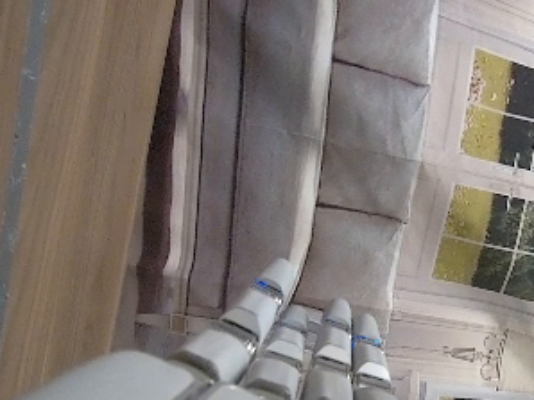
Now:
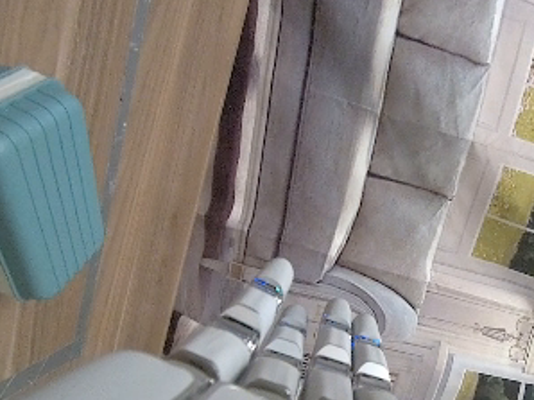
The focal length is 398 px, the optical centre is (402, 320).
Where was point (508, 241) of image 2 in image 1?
[467, 259]
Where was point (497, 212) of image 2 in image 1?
[453, 231]
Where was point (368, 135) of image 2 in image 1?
[312, 164]
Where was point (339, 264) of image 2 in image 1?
[295, 302]
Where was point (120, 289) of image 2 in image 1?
[33, 363]
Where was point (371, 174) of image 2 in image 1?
[320, 204]
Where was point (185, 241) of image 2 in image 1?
[115, 298]
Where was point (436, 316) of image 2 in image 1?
[404, 344]
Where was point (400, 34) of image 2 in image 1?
[337, 60]
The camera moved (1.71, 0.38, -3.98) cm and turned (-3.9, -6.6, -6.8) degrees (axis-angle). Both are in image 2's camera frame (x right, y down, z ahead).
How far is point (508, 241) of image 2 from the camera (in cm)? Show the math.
Same point in image 1: (467, 259)
Lens distortion: small, but non-square pixels can throw off triangulation
Depth by eye ≈ 68.8 cm
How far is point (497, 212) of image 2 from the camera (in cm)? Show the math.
Same point in image 1: (453, 231)
Lens distortion: small, but non-square pixels can throw off triangulation
Depth by eye ≈ 66.9 cm
